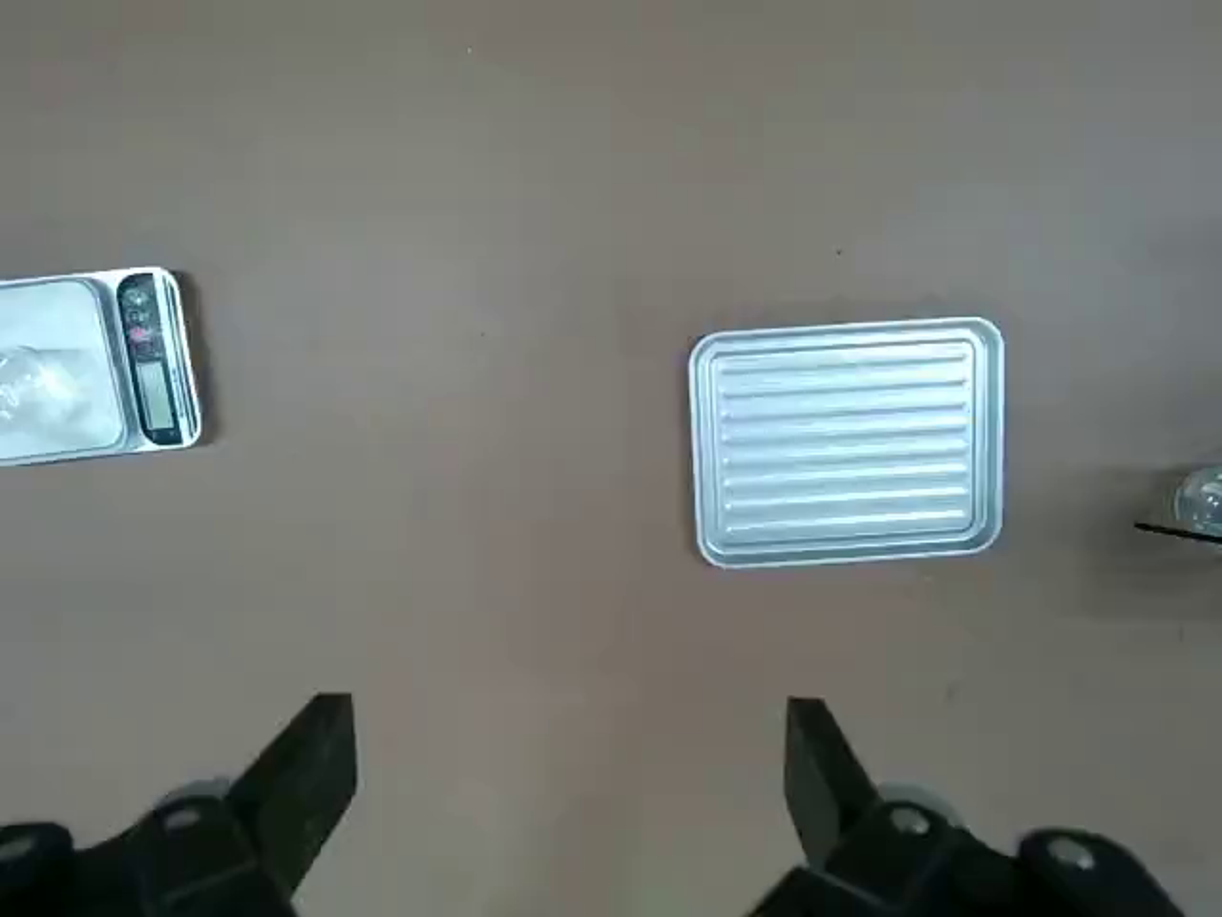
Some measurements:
Do you know how wide the ribbed silver tray seen at (846,440) is? Reply in plain English.
25.7 centimetres, roughly.
What depth would a depth sensor at the camera report for the ribbed silver tray seen at (846,440)? Reply in plain English.
Roughly 62.2 centimetres from the viewpoint.
